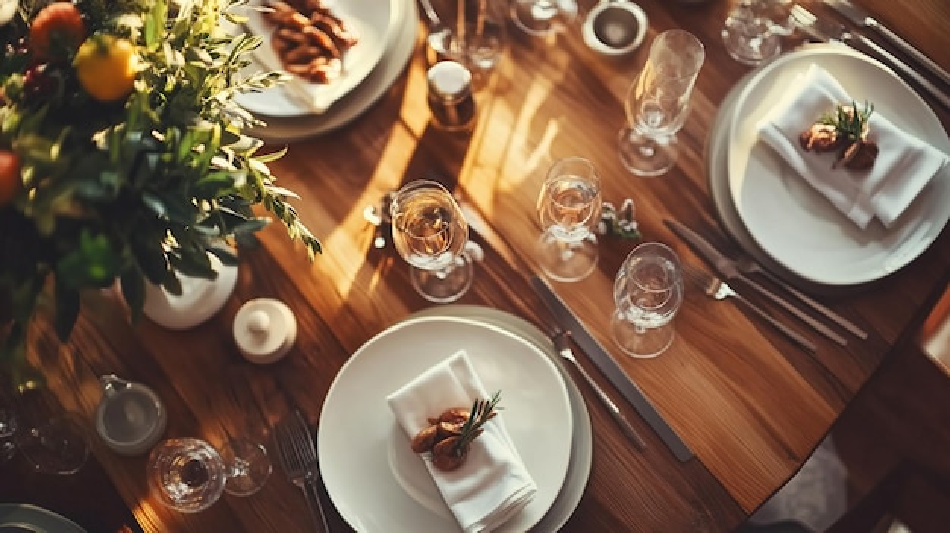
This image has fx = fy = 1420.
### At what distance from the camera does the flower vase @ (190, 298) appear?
about 139 centimeters

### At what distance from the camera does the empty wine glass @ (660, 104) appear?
about 141 centimeters

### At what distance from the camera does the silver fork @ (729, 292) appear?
about 139 centimeters

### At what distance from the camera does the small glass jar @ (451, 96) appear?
about 142 centimeters

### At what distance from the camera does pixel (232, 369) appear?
about 141 centimeters

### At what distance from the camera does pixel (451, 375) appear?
about 133 centimeters

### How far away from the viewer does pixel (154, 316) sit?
about 140 centimeters

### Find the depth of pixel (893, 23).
about 146 centimeters

